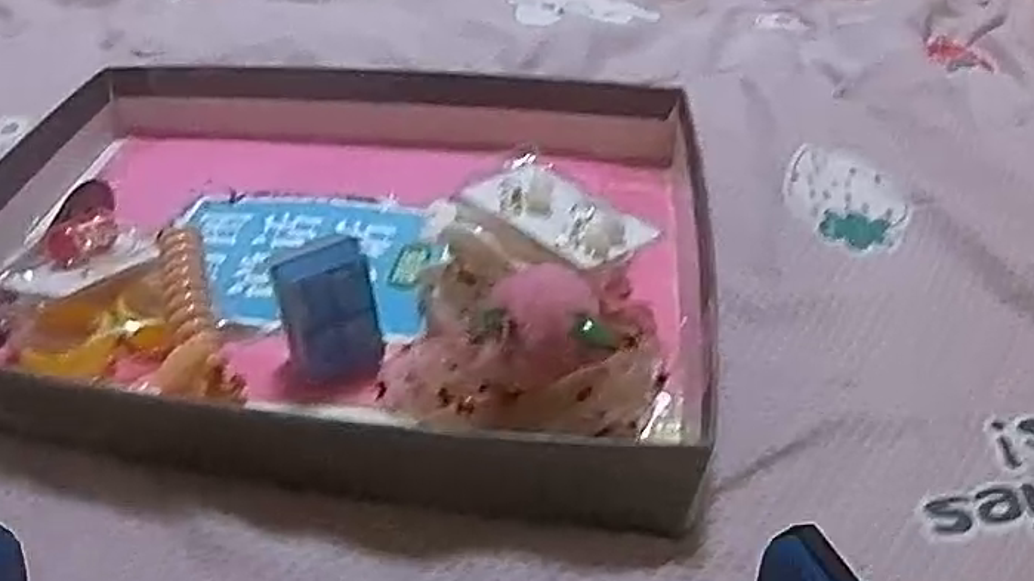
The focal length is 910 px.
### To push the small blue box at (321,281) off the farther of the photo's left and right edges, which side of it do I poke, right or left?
left

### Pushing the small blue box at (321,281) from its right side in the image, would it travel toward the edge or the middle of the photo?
the edge

